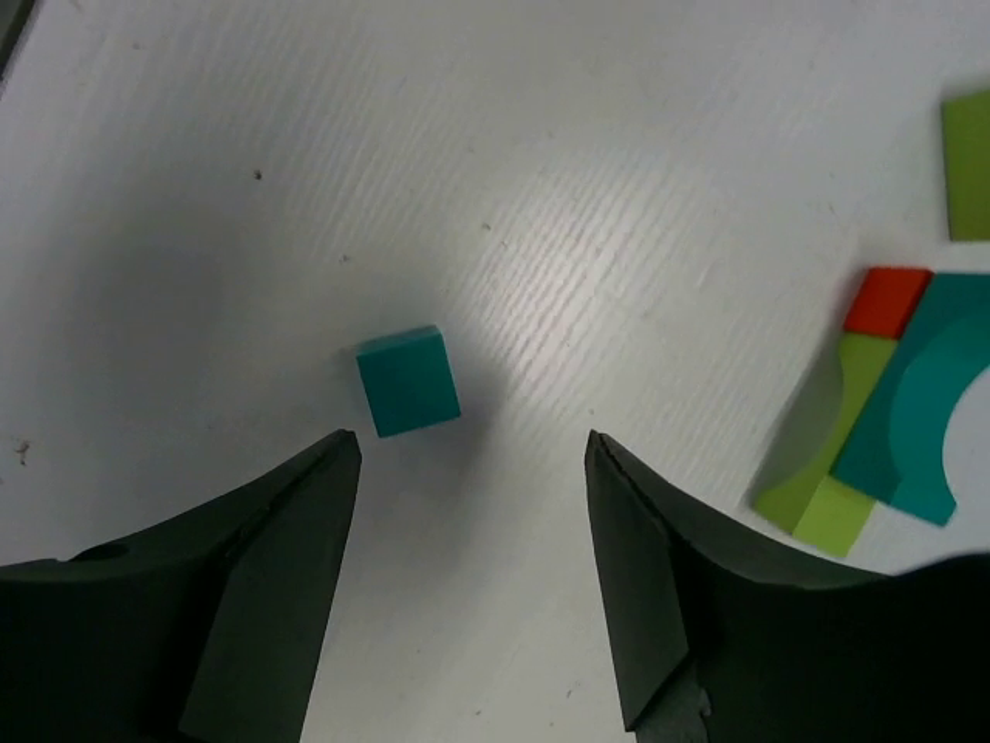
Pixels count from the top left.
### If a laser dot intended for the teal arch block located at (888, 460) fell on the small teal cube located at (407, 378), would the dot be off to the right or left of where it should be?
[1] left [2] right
1

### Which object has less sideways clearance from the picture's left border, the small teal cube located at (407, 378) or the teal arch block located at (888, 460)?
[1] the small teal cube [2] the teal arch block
1

